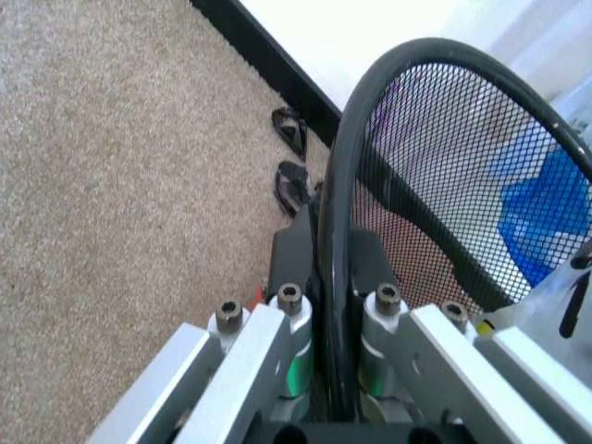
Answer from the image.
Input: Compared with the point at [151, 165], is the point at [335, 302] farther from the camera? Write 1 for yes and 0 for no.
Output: 0
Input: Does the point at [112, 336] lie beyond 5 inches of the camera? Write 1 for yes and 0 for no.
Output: 1
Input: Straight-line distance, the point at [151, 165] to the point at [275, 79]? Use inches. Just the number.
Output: 7.7
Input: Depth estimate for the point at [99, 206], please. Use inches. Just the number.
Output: 10.9
